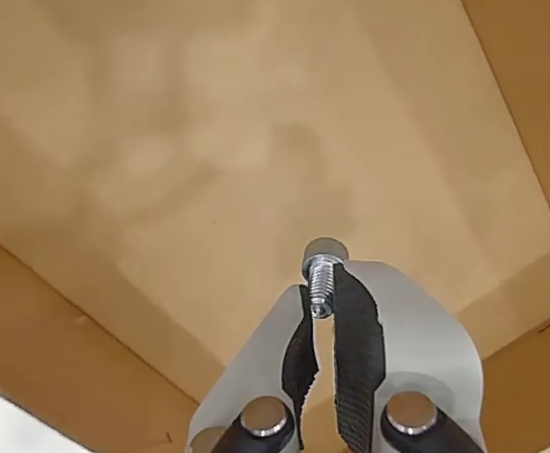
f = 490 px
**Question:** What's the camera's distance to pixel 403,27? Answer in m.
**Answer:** 0.192 meters.

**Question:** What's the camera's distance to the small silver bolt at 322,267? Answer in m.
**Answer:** 0.130 meters.

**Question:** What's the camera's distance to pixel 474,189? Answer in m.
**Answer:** 0.217 meters.

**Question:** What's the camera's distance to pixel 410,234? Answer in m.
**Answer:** 0.224 meters.

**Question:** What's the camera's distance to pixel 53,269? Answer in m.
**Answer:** 0.219 meters.

